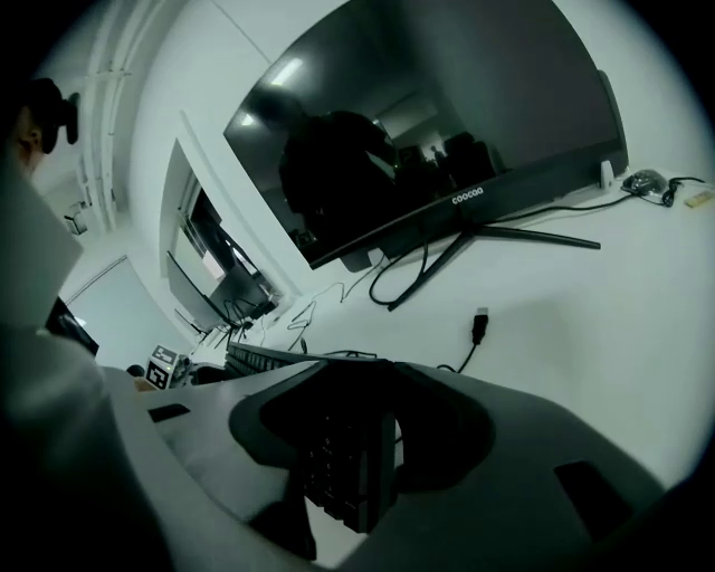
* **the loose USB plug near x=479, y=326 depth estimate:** 153 mm.
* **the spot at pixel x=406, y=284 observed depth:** 311 mm.
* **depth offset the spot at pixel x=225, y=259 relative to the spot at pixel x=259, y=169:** 981 mm.
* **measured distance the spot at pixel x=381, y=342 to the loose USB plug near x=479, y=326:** 128 mm.
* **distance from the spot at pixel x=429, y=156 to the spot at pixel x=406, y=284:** 211 mm.
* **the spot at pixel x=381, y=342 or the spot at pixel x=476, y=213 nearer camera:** The spot at pixel x=381, y=342.
